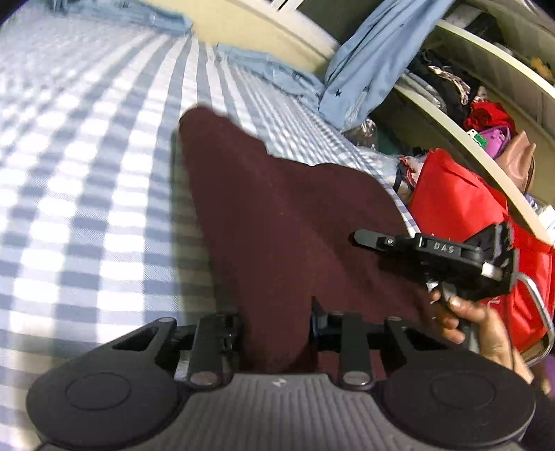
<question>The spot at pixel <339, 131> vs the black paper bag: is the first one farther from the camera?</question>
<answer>I'd need a view that shows the black paper bag, and this one doesn't.</answer>
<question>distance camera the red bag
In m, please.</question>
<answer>0.538 m</answer>
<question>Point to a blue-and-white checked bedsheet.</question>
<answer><85, 172></answer>
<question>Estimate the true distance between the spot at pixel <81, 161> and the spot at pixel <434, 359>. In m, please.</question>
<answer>0.299 m</answer>
